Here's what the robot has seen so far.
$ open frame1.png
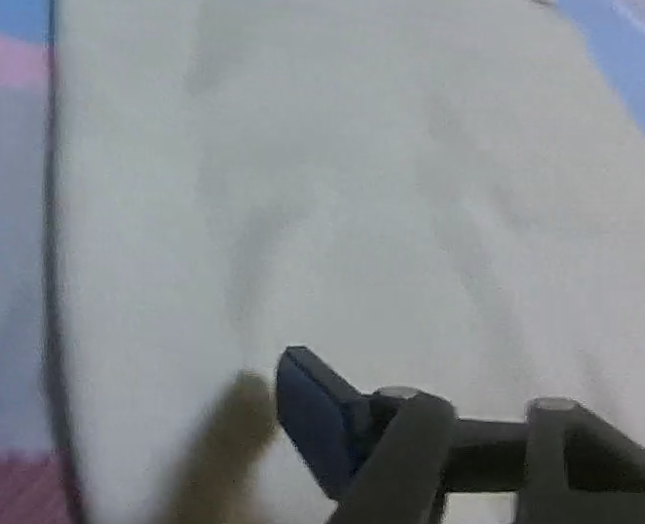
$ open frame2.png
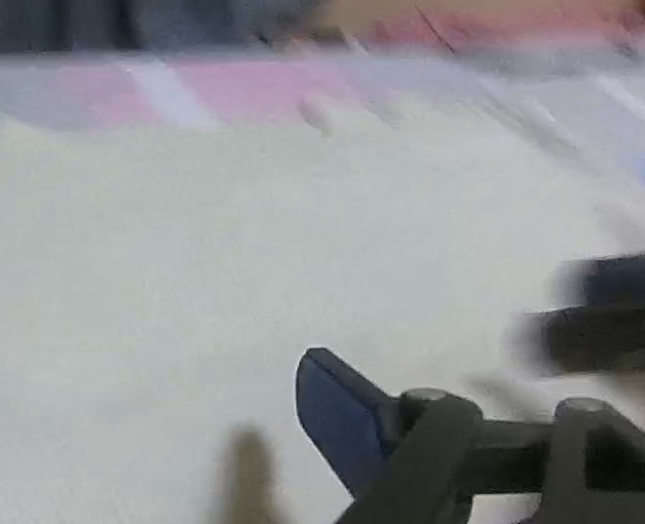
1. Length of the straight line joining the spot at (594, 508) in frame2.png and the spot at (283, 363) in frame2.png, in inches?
5.8
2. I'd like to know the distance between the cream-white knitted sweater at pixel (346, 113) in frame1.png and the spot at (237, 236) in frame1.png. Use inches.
3.5
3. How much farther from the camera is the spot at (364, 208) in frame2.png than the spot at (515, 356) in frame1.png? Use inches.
2.0
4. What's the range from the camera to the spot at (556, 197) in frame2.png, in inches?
13.2
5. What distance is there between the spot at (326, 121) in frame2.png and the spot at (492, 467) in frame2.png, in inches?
10.5
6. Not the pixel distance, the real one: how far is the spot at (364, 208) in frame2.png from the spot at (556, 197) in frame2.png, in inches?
4.1
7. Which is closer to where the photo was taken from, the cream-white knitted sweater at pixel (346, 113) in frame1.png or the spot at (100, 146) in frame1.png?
spot at (100, 146) in frame1.png
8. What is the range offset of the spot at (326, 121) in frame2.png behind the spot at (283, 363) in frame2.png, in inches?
5.2
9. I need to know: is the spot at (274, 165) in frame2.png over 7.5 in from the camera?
yes
